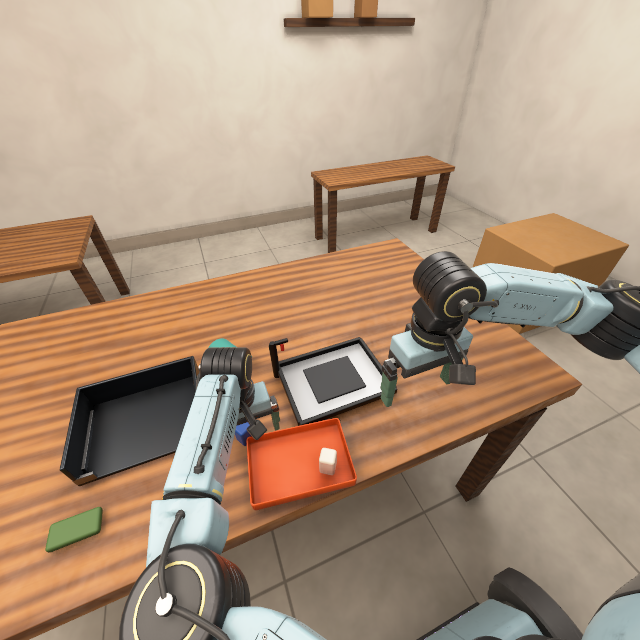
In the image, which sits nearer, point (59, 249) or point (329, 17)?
point (59, 249)

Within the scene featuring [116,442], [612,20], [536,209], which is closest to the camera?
[116,442]

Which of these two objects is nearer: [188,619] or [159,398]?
[188,619]

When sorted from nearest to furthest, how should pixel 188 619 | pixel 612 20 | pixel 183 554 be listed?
pixel 188 619
pixel 183 554
pixel 612 20

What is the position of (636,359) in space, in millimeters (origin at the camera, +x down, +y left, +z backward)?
(56, -451, -457)

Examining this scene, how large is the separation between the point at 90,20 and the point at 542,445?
3.68 metres

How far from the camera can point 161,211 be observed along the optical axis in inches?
116.89

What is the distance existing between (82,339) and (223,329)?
17.66 inches

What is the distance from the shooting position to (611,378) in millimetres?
1823

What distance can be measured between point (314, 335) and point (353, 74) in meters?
2.92

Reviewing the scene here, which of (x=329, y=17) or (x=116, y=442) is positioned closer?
(x=116, y=442)

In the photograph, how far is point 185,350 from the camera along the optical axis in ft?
3.25

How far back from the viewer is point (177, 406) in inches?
32.57

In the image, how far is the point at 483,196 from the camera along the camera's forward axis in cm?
350.7

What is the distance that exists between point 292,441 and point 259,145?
2.92 m

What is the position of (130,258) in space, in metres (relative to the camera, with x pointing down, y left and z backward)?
(-0.560, 1.726, -2.925)

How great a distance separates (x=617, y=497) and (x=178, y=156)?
3563mm

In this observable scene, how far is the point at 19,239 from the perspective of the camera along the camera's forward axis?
6.179 ft

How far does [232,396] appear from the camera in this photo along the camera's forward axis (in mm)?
466

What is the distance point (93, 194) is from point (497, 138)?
3763mm

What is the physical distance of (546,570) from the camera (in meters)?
1.18

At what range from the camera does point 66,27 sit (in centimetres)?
209.2

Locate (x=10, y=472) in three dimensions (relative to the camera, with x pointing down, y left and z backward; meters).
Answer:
(0.340, 0.690, -0.716)
